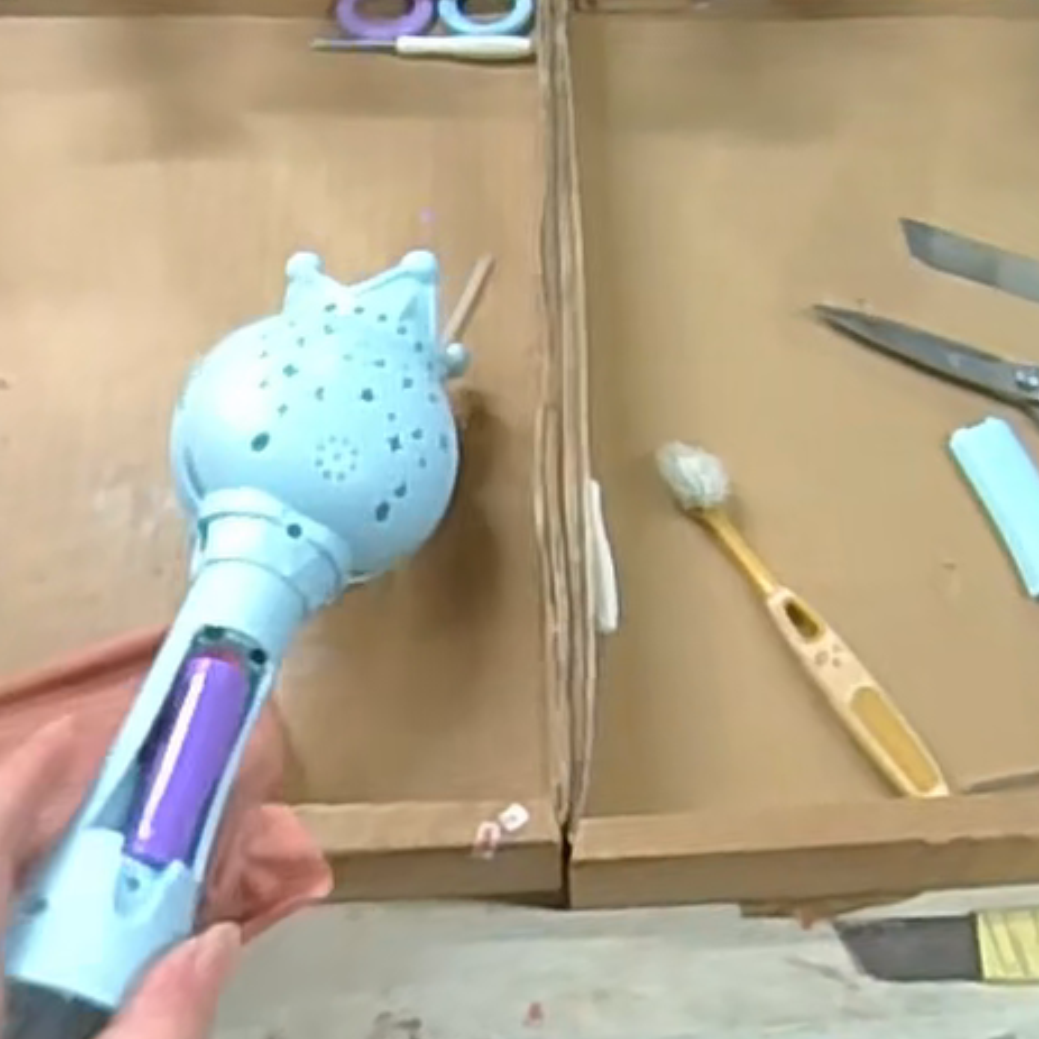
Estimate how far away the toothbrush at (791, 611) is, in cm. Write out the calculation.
Edge pixels: (670, 442), (929, 798)
Actual size parallel to the image plane ≈ 13.5 cm
Size in pixels = √((929 - 670)² + (798 - 442)²) = 440 px
Focal length ≈ 1490 px
Depth = focal length · actual size / size in pixels = 1490 · 13.5 / 440 = 45.7 cm
